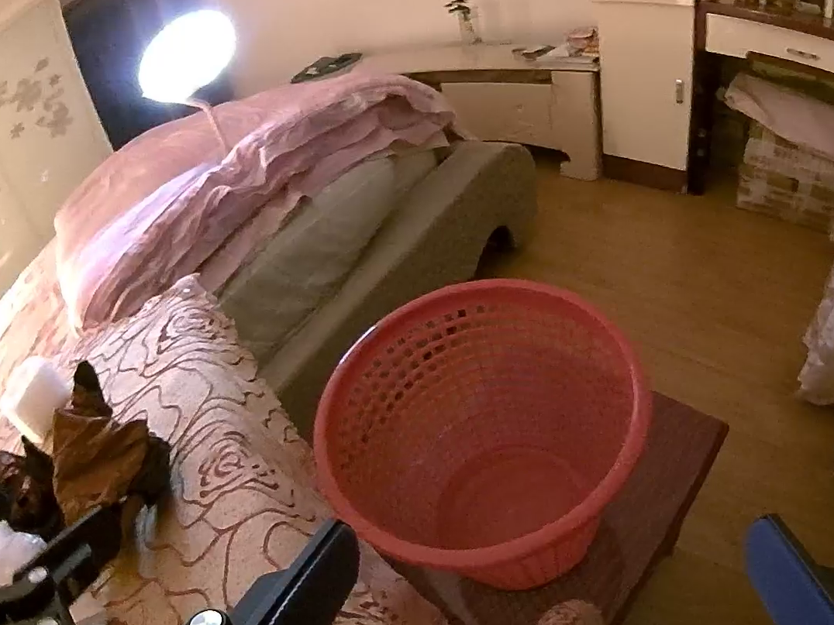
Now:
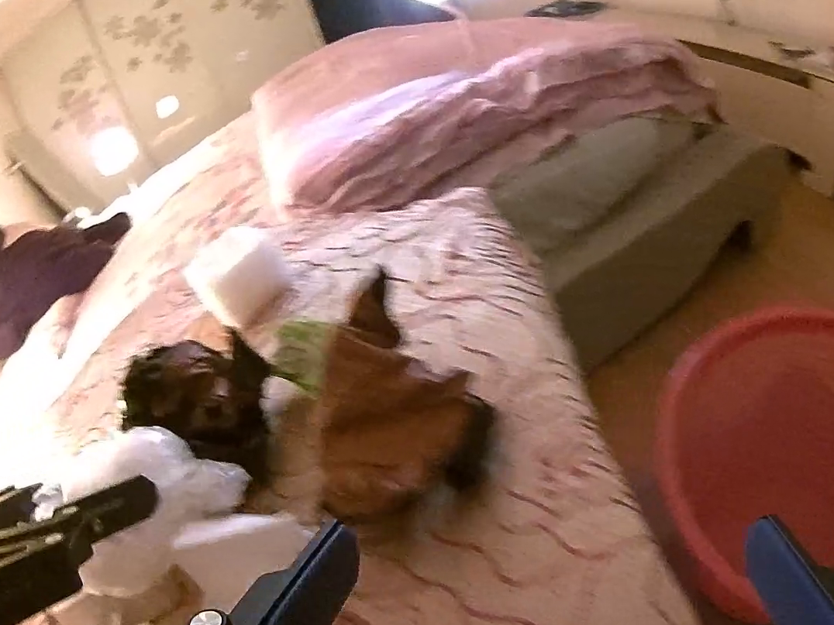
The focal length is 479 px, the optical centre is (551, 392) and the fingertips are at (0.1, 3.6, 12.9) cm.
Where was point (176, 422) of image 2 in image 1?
[7, 517]
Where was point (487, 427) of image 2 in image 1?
[168, 457]
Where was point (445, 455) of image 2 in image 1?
[127, 479]
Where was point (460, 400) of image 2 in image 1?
[141, 442]
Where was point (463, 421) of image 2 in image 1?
[142, 456]
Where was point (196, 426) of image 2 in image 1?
[15, 515]
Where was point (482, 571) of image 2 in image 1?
[173, 561]
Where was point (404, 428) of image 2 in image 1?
[105, 468]
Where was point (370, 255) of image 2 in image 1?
[115, 356]
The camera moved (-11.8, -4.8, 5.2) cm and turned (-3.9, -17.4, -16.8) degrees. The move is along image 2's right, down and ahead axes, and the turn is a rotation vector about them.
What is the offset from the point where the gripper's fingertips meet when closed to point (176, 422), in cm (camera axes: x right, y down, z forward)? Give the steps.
Match in image 1: (7, 517)
Lens distortion: too large to triangulate
Depth by eye ~ 18.5 cm
Right of the camera ~ -18.8 cm
Down from the camera ~ 1.5 cm
Offset = (right, down, depth) - fingertips = (-18.8, 1.5, 18.5) - (0.1, 3.6, 12.9) = (-18.9, -2.1, 5.6) cm
Between the fingers? no
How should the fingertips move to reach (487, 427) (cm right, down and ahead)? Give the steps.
Match in image 1: (168, 457)
Lens distortion: too large to triangulate
Depth by eye ~ 19.8 cm
Right of the camera = (x - centre x) * depth / focal length = (487 - 551) * 19.8 / 479 = -2.6 cm
Down from the camera = (y - centre y) * depth / focal length = (427 - 392) * 19.8 / 479 = 1.4 cm
Offset = (right, down, depth) - fingertips = (-2.6, 1.4, 19.8) - (0.1, 3.6, 12.9) = (-2.7, -2.2, 6.9) cm
Between the fingers? no
